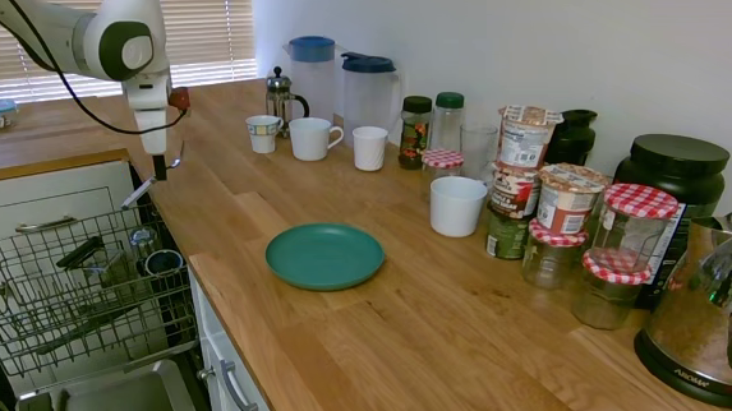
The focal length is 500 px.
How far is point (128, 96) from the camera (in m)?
0.822
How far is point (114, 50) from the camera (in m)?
0.728
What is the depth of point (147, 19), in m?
0.788
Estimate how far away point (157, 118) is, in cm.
83.9
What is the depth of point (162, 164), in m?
0.975
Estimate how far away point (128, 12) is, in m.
0.755
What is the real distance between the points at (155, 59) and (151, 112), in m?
0.089
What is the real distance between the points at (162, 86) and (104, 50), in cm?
13.3
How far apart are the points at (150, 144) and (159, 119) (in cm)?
4.7
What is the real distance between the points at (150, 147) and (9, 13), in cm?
26.2
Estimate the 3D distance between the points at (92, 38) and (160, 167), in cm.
29.6
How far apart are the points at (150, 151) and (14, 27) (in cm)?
25.2
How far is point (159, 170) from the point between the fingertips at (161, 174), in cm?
2.0
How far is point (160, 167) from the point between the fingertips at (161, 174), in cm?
2.5
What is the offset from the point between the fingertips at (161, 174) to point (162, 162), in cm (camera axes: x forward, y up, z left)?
-3.1, 1.7, -1.3
